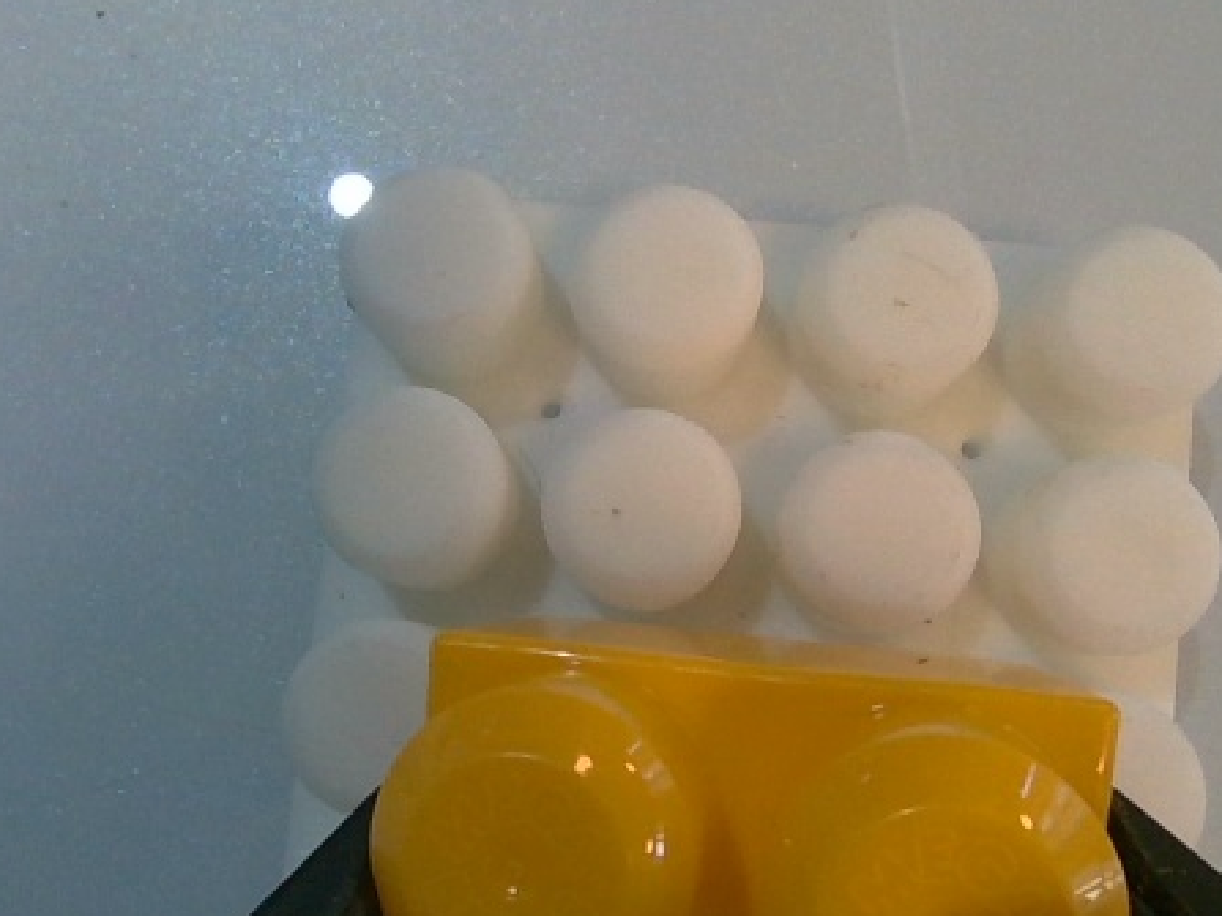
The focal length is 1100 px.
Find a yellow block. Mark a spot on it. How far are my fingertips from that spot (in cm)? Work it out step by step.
Where the fingertips would meet: pixel (736, 824), depth ~ 10.2 cm
Yellow block: pixel (857, 838), depth ~ 7.7 cm
Forward = object depth - fingertip depth = 7.7 - 10.2 = -2.5 cm
Right of the fingertips ~ 0.6 cm
Down from the fingertips ~ -0.4 cm
Total distance = sqrt(forward**2 + right**2 + down**2) = sqrt((-2.5)**2 + 0.6**2 + (-0.4)**2) = 2.6 cm
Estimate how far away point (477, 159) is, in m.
0.171
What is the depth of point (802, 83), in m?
0.169
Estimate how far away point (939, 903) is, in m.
0.076
